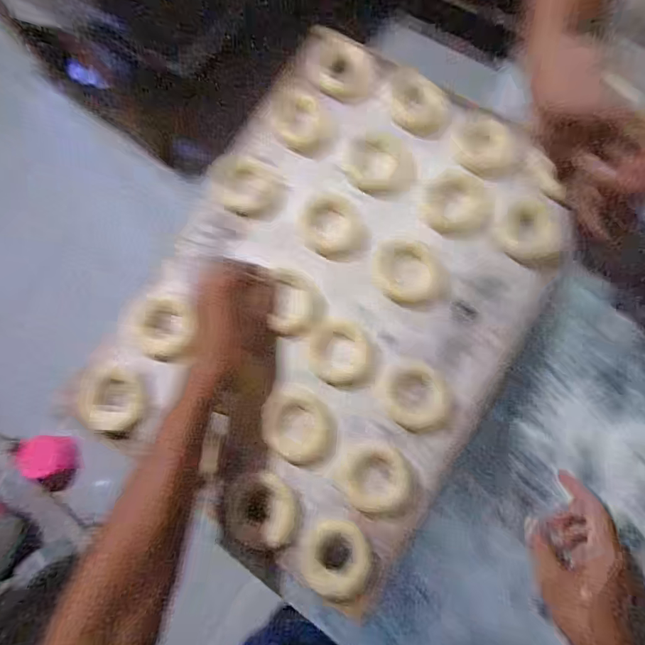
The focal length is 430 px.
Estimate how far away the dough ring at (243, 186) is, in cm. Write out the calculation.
Opposite edges: (211, 185), (284, 185)
Real span ~ 9.1 cm
Span in pixels = 284 - 211 = 73 px
Depth = focal length * real span / span in pixels = 430 * 9.1 / 73 = 53.6 cm
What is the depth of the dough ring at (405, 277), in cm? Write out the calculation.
Opposite edges: (374, 273), (445, 273)
Real span ~ 8.4 cm
Span in pixels = 445 - 374 = 71 px
Depth = focal length * real span / span in pixels = 430 * 8.4 / 71 = 50.9 cm
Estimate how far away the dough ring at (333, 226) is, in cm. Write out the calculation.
Opposite edges: (301, 230), (365, 230)
Real span ~ 8.0 cm
Span in pixels = 365 - 301 = 64 px
Depth = focal length * real span / span in pixels = 430 * 8.0 / 64 = 53.8 cm
